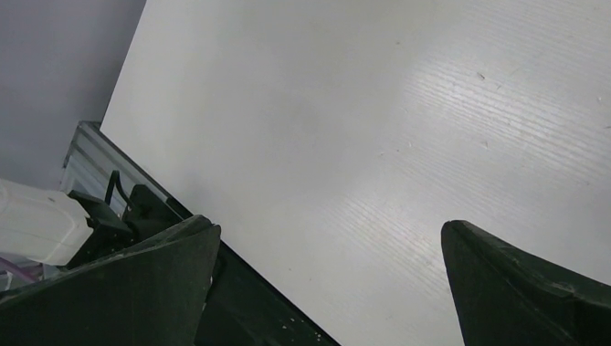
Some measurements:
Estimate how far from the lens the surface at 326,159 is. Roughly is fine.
17in
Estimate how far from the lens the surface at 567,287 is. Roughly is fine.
3in
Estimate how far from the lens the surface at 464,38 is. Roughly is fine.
14in
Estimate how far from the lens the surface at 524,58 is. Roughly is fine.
13in
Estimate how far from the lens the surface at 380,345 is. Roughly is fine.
15in
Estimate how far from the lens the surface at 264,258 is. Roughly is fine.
18in
